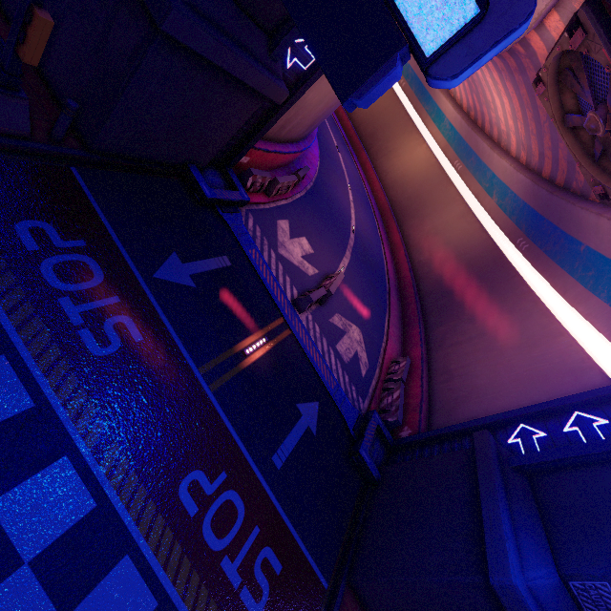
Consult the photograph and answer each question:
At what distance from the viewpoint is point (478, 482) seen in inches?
306

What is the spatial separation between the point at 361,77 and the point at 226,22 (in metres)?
5.47

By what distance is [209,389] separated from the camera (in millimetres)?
7254

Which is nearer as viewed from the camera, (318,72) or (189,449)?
(189,449)

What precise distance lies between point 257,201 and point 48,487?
37.2ft

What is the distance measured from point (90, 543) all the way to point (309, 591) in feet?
16.5

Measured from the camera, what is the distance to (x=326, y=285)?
547 inches

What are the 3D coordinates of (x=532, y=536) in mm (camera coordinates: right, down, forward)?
(4801, 4882, 6469)

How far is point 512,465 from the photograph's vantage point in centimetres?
821

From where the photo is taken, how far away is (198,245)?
30.2 ft

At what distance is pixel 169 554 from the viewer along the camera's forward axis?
17.0 ft

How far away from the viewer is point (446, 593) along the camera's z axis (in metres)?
6.47

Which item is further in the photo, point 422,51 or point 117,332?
point 117,332

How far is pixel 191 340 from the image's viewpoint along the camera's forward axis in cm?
749

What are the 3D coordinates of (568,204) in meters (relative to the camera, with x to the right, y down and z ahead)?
(13.63, -5.22, 15.84)

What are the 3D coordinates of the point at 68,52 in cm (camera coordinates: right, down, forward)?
(-530, -566, 682)

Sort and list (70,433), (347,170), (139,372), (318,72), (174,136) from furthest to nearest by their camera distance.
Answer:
1. (347,170)
2. (318,72)
3. (174,136)
4. (139,372)
5. (70,433)

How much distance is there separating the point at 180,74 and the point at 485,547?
12067 millimetres

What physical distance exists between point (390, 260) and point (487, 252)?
802 cm

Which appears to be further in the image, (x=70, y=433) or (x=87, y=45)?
(x=87, y=45)

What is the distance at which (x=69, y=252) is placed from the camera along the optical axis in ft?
20.2

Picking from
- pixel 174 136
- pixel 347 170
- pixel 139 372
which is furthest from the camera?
pixel 347 170

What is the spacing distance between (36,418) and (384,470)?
32.7ft
